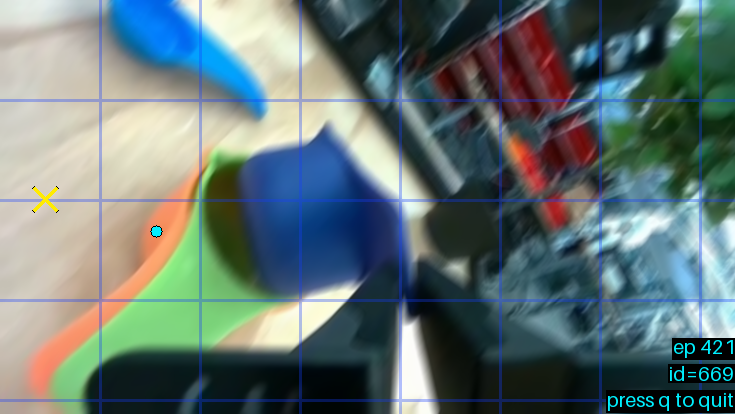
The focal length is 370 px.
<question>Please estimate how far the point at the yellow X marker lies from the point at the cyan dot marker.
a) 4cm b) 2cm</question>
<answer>a)</answer>
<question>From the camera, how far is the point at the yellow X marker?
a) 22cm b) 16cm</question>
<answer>b)</answer>
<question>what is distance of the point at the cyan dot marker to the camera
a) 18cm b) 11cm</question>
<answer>a)</answer>
